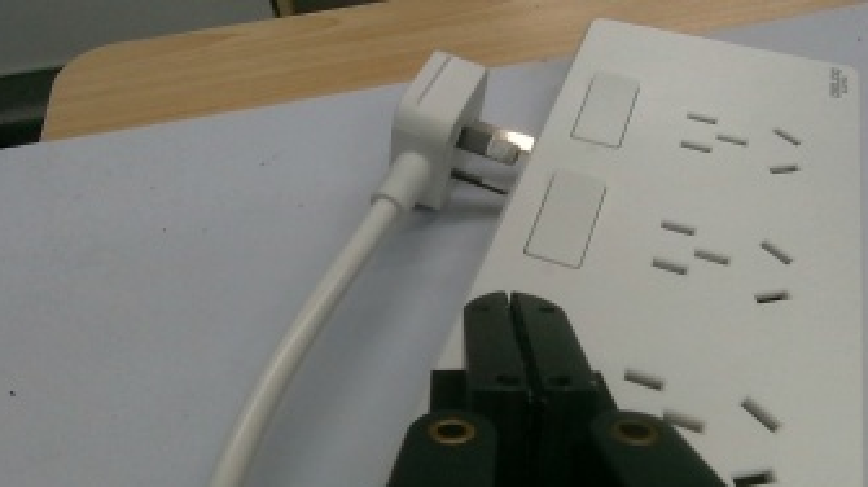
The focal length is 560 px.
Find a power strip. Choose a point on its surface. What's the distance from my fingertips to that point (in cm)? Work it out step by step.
Where the fingertips would meet: at (499, 348), depth ≈ 11.4 cm
Power strip: at (677, 229), depth ≈ 14.0 cm
Ahead = object depth − fingertip depth = 14.0 − 11.4 = 2.6 cm
Right of the fingertips ≈ 4.7 cm
Down from the fingertips ≈ -2.8 cm
Total distance = √(ahead² + right² + down²) = √(2.6² + 4.7² + (-2.8)²) = 6.1 cm
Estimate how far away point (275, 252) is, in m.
0.169
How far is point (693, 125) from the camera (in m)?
0.159
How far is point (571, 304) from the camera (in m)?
0.127
